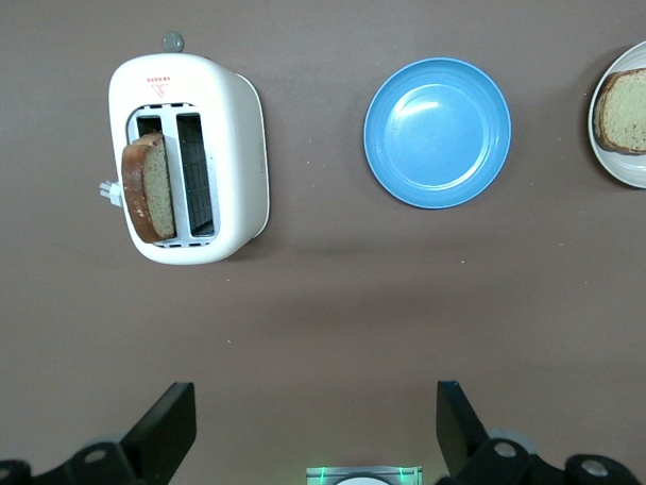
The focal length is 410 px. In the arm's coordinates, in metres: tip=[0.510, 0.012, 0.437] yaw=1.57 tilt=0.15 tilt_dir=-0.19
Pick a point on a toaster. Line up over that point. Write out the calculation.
Toaster: at (181, 96)
Where the gripper would land: (344, 206)
Gap right in the picture ≈ -0.157 m
Gap up in the picture ≈ 0.141 m
Picture right, in the arm's axes = (cos(yaw), sin(yaw)) = (cos(1.57), sin(1.57)) = (0.001, 1.000)
Picture up, in the arm's axes = (-sin(yaw), cos(yaw)) = (-1.000, 0.001)
Move = gap right * picture right + gap up * picture up = -0.157 * (0.001, 1.000) + 0.141 * (-1.000, 0.001) = (-0.141, -0.157) m
Target = tip + move = (0.510, 0.012) + (-0.141, -0.157) = (0.369, -0.145) m
Distance to move = sqrt((-0.141)^2 + (-0.157)^2) = 0.211 m
Lined up to begin with (within 0.02 m)? 0.211 >= 0.02, so no
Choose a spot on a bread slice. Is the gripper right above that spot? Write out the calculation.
Bread slice: at (147, 193)
Where the gripper would land: (344, 206)
Gap right in the picture ≈ -0.180 m
Gap up in the picture ≈ 0.050 m
Picture right, in the arm's axes = (cos(yaw), sin(yaw)) = (cos(1.57), sin(1.57)) = (0.001, 1.000)
Picture up, in the arm's axes = (-sin(yaw), cos(yaw)) = (-1.000, 0.001)
Move = gap right * picture right + gap up * picture up = -0.180 * (0.001, 1.000) + 0.050 * (-1.000, 0.001) = (-0.050, -0.180) m
Target = tip + move = (0.510, 0.012) + (-0.050, -0.180) = (0.460, -0.168) m
Distance to move = sqrt((-0.050)^2 + (-0.180)^2) = 0.187 m
Lined up (within 0.02 m)? 0.187 >= 0.02, so no
